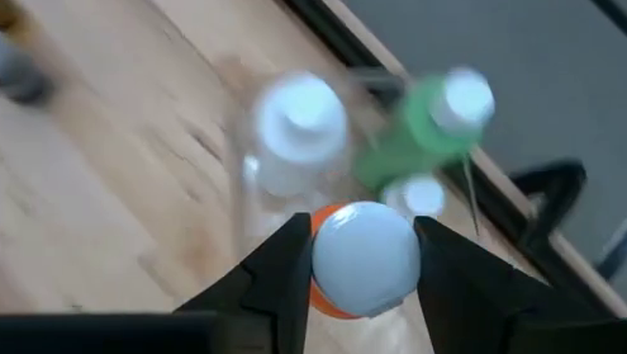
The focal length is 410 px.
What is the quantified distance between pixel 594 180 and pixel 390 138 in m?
1.455

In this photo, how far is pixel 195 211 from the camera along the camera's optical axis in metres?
0.345

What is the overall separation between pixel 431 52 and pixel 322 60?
1.142 metres

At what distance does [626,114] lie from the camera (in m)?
1.457

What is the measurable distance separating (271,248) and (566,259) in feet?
1.254

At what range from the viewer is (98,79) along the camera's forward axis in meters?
0.354

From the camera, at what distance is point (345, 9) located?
0.398m

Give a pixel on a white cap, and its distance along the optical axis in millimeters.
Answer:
(364,255), 96 millimeters

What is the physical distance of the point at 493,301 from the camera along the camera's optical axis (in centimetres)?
6.4

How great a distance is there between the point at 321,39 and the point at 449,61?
1152mm

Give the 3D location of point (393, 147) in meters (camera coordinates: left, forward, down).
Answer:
(-0.052, 0.266, -0.019)

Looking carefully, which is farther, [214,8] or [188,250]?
[214,8]

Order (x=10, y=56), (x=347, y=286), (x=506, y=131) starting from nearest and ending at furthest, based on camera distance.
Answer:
(x=347, y=286) < (x=10, y=56) < (x=506, y=131)

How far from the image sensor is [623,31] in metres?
1.528

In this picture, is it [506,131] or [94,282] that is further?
[506,131]

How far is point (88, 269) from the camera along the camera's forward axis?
32.6 cm

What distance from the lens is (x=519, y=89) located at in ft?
4.659

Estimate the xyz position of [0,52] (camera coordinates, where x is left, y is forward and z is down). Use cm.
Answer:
(20.6, 27.3, -8.2)
